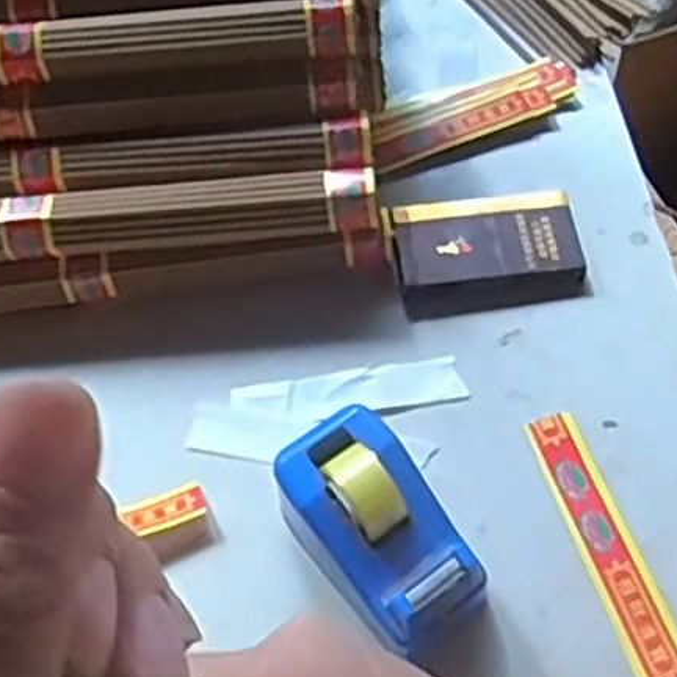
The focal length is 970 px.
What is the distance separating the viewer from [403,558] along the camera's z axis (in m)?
0.422

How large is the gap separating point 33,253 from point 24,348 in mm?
56

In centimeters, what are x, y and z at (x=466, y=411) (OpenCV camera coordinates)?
(6.5, 3.7, 49.3)

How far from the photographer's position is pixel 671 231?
77.8 cm

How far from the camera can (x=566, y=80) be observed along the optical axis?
59.0 centimetres

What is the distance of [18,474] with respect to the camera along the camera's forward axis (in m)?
0.125

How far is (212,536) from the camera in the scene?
0.469 m

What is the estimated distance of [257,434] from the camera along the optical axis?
493 mm

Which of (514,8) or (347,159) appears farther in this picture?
(514,8)

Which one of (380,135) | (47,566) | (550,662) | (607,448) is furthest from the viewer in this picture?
(380,135)

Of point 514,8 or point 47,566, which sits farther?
point 514,8

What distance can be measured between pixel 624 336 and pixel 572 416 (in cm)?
5.8

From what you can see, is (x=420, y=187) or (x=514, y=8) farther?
(x=514, y=8)

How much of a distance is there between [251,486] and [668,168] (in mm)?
535

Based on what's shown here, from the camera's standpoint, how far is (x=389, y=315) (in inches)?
20.65

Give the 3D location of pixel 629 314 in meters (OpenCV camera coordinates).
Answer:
(0.157, -0.013, 0.512)

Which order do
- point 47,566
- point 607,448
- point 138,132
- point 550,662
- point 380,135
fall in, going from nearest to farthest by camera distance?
1. point 47,566
2. point 550,662
3. point 607,448
4. point 138,132
5. point 380,135

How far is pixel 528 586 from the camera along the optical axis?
0.445m

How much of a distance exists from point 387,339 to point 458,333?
38 millimetres

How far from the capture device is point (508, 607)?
442 mm

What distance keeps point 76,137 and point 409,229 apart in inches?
7.24

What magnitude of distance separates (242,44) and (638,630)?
1.139 feet

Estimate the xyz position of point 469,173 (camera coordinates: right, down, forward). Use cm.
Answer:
(7.8, -9.8, 56.8)
